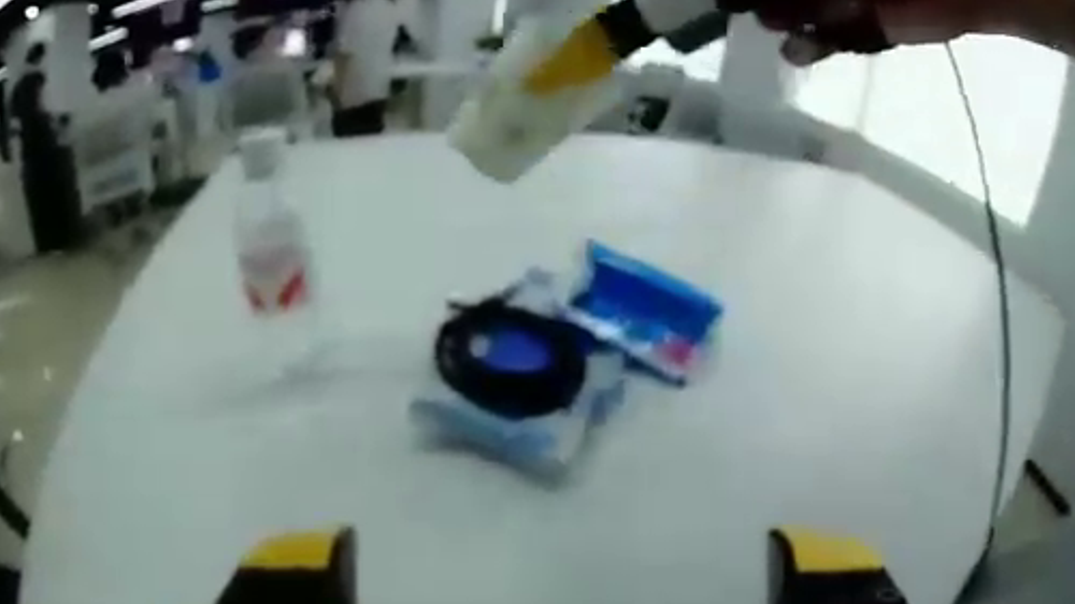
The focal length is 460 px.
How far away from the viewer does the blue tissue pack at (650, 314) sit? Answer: The z-distance from the camera to the blue tissue pack at (650, 314) is 374 mm.
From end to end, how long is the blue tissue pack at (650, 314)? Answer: Measured along its longest side, the blue tissue pack at (650, 314) is about 117 mm.
